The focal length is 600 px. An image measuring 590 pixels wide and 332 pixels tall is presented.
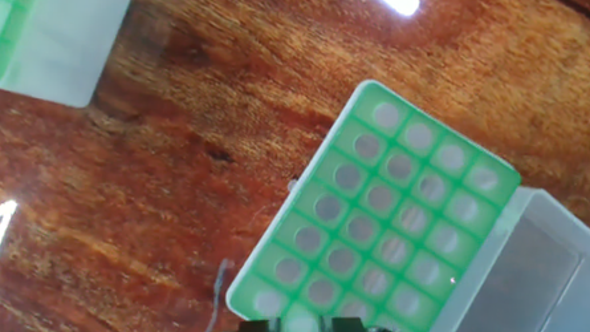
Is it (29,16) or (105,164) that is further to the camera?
(105,164)

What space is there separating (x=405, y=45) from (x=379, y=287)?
0.652ft

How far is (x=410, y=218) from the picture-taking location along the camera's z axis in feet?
0.889

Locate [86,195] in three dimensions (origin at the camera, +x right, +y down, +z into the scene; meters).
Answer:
(-0.138, 0.020, 0.403)

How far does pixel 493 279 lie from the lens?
0.404m

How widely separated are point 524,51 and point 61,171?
12.74 inches

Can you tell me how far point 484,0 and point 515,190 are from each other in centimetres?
18.7

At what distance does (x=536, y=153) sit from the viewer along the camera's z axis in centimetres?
40.8

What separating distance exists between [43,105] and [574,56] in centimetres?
36.2

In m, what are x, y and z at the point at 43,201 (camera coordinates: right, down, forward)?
(-0.166, 0.023, 0.402)

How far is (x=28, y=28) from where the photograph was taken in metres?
0.283

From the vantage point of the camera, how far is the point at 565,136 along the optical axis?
1.340ft

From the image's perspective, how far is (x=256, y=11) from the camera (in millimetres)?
408

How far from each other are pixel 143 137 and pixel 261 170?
82 mm

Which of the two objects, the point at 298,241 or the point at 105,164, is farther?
the point at 105,164

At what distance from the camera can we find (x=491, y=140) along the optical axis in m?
0.408

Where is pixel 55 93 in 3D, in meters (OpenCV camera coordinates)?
(-0.135, -0.041, 0.343)

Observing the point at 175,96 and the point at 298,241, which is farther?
the point at 175,96

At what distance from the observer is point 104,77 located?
1.328 ft

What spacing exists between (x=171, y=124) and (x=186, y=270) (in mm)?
98

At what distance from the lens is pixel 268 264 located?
0.272m
